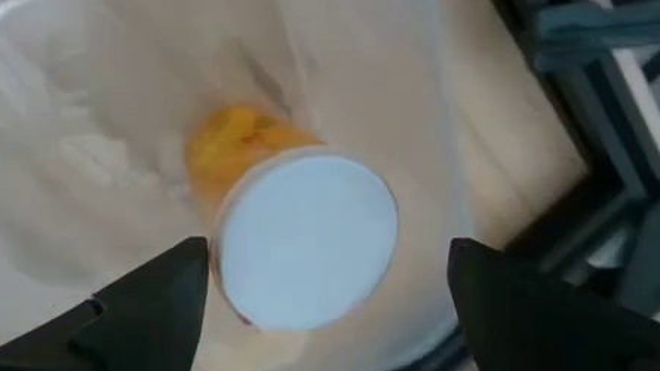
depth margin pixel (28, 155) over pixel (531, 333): 2.8 in
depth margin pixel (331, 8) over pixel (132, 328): 3.9 in
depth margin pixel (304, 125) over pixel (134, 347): 4.5 in
